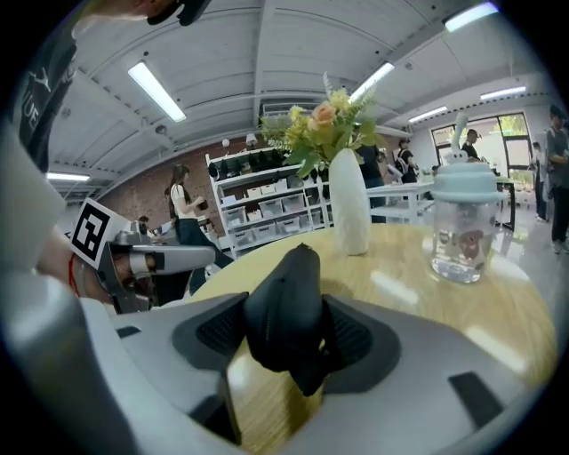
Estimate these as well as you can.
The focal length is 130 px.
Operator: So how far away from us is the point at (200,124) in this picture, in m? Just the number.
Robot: 2.15
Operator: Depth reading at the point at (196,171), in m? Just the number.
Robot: 2.59
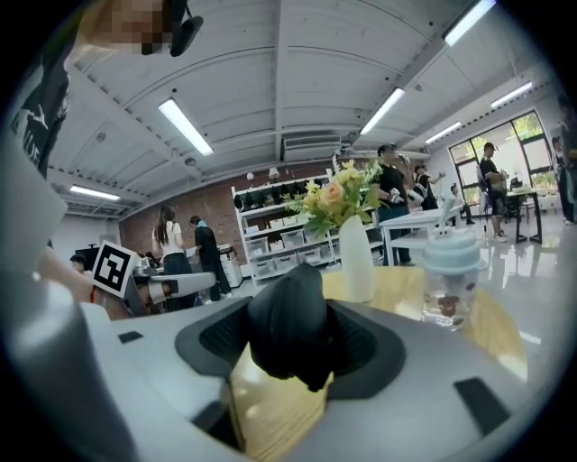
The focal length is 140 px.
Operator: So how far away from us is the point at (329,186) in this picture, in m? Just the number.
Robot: 0.27
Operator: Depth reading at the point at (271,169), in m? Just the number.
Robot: 2.63
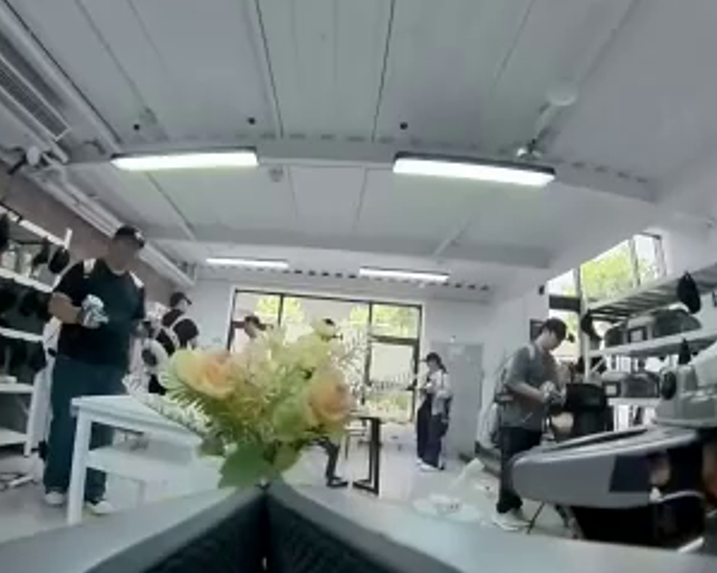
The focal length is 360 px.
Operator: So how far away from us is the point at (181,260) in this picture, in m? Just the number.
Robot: 5.07
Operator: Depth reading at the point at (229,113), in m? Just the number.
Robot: 2.59
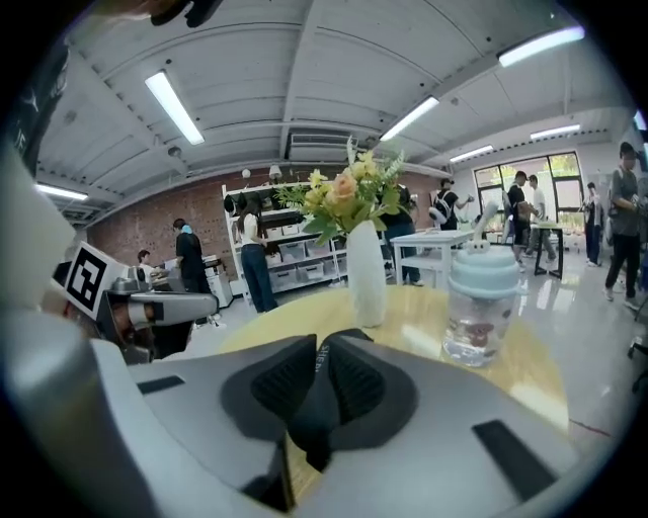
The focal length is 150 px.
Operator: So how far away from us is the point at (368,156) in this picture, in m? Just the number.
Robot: 0.24
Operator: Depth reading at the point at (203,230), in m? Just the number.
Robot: 2.52
